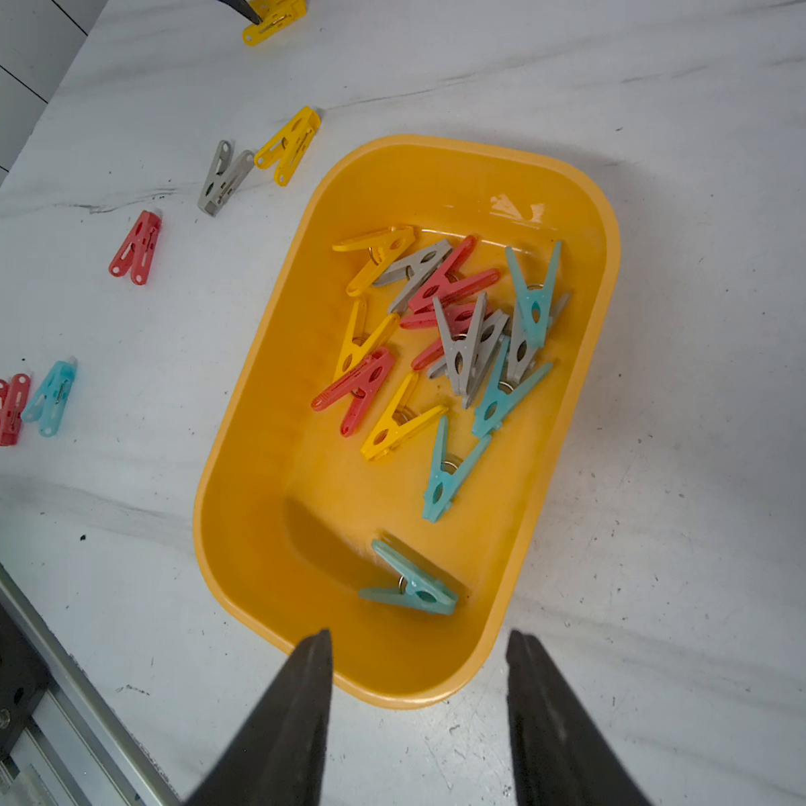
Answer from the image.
Q1. Estimate how much forward motion is left before the fingertips draw even with the yellow clip @ <287, 144>. In m, please. Just the number.
A1. 0.323

Q2. Report the horizontal and vertical correction that brings the gripper in line with the red clip @ <136, 247>. In m, please.
A2. 0.232 to the left, 0.030 up

Q3. How much more forward travel do the fingers need to be level with the dozen clothespins @ <459, 328>? In m, please. Just the number.
A3. 0.192

Q4. Determine whether the gripper is lined up with the dozen clothespins @ <459, 328> to a tolerance of 0.05 m. (Y/N)
A4. Y

Q5. Give the distance from the end effector fingertips to the teal-blue clip @ <50, 398>. In m, please. Just the number.
A5. 0.404

Q6. tool tip to the grey clip @ <224, 177>, distance please
In m, please. Just the number.
A6. 0.369

Q7. The yellow clip @ <287, 144> relative to the end effector axis, up/down, as seen from the wrist camera? In m, please.
A7. 0.099 up

Q8. how far do I still have to push forward to be even with the red clip @ <136, 247>
In m, please. Just the number.
A8. 0.313

